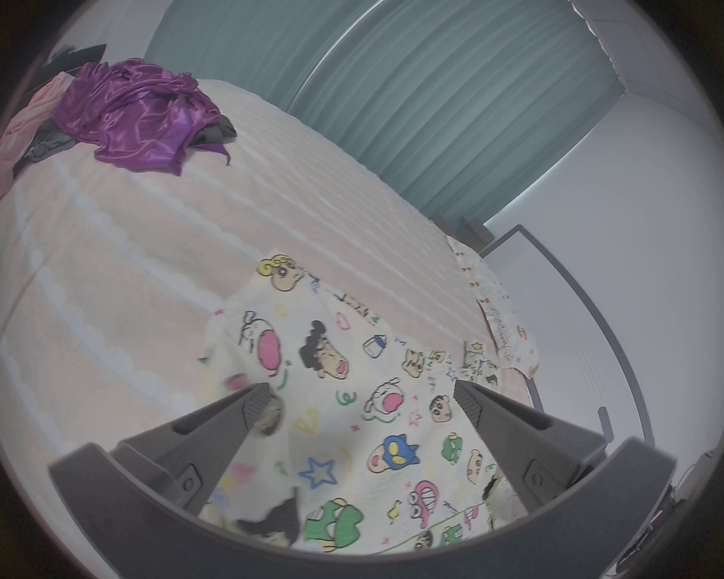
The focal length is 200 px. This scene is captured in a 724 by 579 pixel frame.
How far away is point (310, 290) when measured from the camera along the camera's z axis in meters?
0.190

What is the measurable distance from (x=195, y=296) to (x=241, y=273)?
50mm

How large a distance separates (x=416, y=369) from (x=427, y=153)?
137.9 cm

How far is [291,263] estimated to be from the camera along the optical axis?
19.2 centimetres

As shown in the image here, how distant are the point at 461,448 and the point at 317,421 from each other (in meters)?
0.217

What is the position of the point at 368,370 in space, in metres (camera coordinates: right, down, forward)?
(0.009, 0.087, 0.200)

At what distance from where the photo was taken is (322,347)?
16.8 cm

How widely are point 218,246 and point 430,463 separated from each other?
32.1cm

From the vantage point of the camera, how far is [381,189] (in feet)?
2.623

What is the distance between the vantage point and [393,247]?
456 mm

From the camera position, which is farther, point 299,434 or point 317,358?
point 317,358

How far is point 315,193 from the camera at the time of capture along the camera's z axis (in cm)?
36.8

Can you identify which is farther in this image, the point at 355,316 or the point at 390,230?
the point at 390,230

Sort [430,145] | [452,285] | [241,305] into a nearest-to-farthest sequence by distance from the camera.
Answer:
[241,305] → [452,285] → [430,145]

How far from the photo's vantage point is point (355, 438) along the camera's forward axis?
14.2cm

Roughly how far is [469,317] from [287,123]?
0.987 m

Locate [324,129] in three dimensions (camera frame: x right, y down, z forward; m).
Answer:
(-0.232, -1.025, 1.015)

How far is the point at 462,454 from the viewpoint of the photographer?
0.197 metres

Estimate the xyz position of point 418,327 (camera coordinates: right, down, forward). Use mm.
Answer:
(98, 64, 318)

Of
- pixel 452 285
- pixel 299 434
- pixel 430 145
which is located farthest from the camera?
pixel 430 145

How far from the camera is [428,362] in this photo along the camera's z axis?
10.31 inches

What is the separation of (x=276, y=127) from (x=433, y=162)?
3.478ft

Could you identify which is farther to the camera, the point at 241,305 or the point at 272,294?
the point at 272,294
